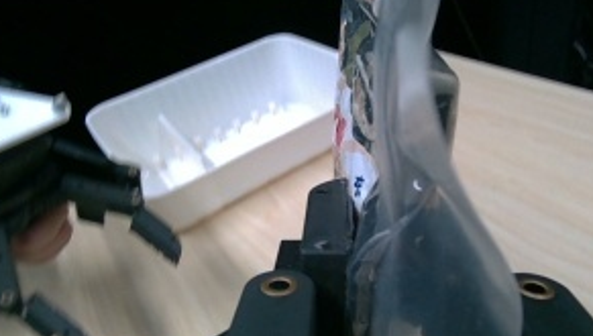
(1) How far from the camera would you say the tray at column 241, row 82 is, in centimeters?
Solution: 53.4cm
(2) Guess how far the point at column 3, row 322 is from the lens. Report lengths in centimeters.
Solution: 38.2cm
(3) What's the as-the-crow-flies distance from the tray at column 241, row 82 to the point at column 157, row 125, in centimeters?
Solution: 10.7cm
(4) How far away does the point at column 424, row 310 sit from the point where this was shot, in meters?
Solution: 0.064m
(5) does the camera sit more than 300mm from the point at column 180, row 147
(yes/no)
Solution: Yes
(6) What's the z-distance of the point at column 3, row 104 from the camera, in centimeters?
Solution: 25.5cm
